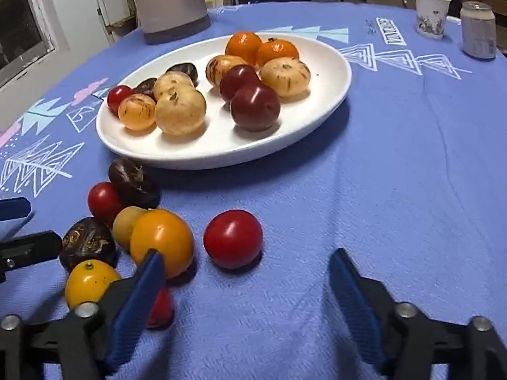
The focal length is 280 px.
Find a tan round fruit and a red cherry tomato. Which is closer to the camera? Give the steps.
Tan round fruit: pixel (286, 74), depth ≈ 24.2 cm
Red cherry tomato: pixel (232, 237), depth ≈ 14.5 cm
Depths: 14.5 < 24.2
Answer: red cherry tomato
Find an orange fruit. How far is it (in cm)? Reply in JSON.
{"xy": [243, 45], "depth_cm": 29.5}
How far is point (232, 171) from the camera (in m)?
0.217
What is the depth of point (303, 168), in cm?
20.6
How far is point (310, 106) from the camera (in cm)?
25.0
